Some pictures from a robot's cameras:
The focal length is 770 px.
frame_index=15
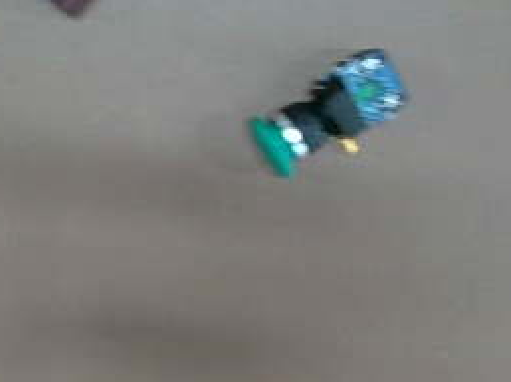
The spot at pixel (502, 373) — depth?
Its depth is about 481 mm.

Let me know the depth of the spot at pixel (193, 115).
434 mm from the camera.

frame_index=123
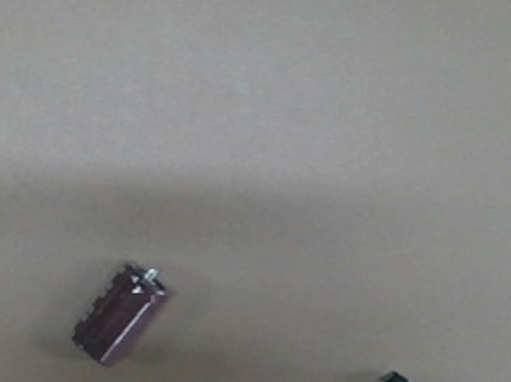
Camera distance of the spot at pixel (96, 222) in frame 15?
I'd estimate 438 mm.

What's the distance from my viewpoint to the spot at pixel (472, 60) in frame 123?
435 mm or so.

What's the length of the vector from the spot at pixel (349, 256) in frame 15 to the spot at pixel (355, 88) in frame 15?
The distance is about 100 mm.

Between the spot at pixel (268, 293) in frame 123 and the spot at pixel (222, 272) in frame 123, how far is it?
That's roughly 28 mm.

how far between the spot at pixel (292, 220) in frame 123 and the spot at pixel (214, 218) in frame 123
It comes to 42 mm.

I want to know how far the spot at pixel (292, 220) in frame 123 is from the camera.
Looks like 427 mm.

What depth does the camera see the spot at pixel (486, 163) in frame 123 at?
I'd estimate 439 mm.

